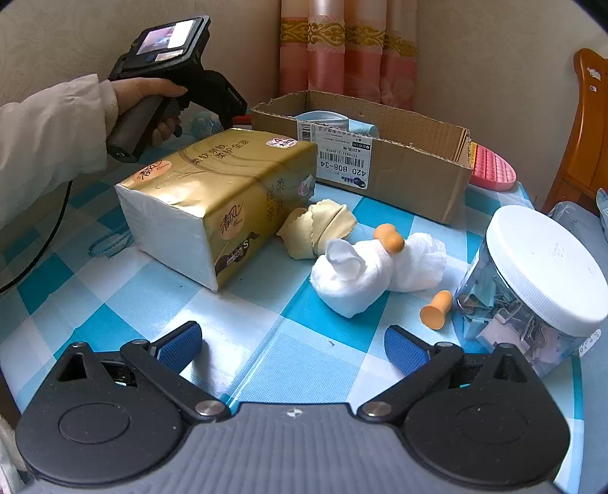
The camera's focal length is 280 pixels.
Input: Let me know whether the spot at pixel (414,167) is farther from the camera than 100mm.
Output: yes
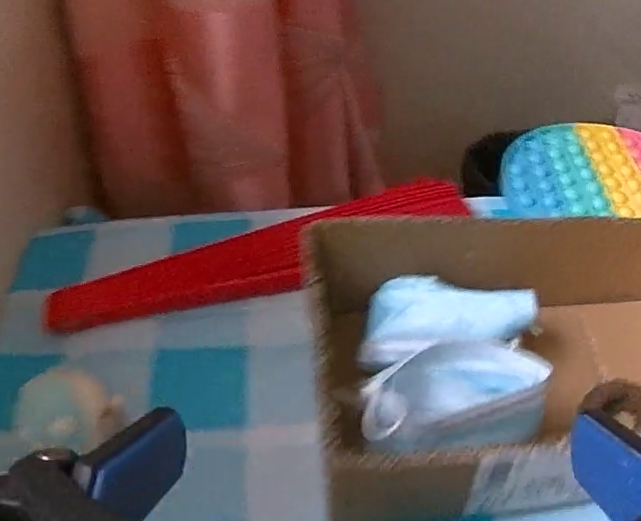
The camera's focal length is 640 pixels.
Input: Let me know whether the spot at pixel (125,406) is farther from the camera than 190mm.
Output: yes
